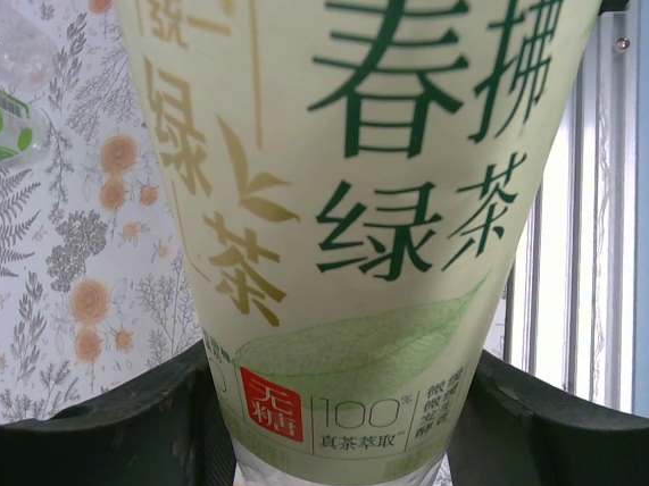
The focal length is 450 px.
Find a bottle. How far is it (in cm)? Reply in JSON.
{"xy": [11, 127], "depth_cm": 41.2}
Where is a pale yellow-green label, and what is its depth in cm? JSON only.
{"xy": [352, 148], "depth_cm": 4.8}
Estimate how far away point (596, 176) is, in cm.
35.3
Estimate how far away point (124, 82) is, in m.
0.448
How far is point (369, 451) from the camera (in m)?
0.085
